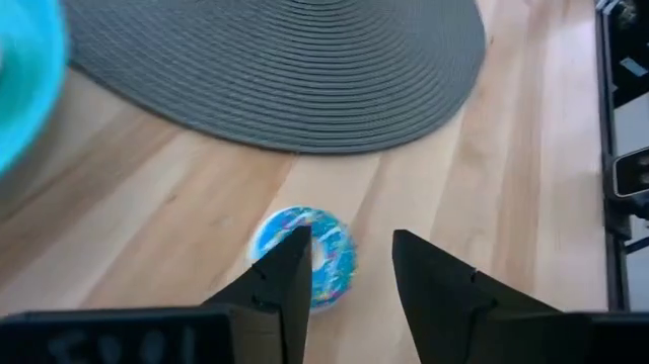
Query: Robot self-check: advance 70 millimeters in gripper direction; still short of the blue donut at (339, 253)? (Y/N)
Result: N
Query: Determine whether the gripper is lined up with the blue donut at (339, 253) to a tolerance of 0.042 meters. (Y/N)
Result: Y
